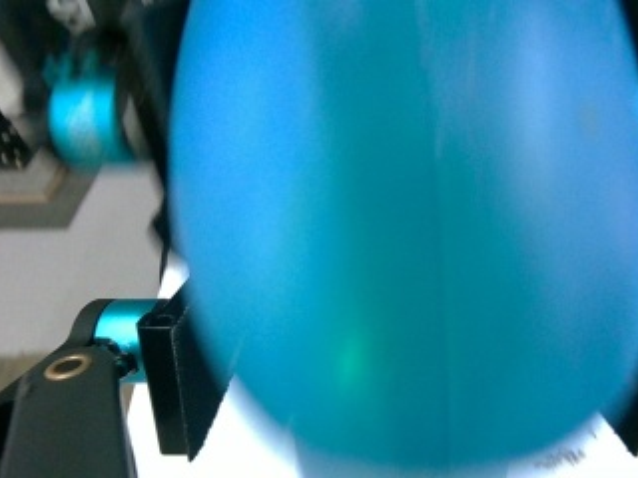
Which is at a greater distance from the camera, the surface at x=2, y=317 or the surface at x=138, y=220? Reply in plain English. the surface at x=138, y=220
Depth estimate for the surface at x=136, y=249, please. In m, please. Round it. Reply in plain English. I'd estimate 1.2 metres.
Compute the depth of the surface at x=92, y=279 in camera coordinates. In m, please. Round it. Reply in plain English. 1.2 metres from the camera.
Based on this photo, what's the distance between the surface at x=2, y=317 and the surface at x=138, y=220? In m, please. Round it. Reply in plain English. That's roughly 0.4 metres.
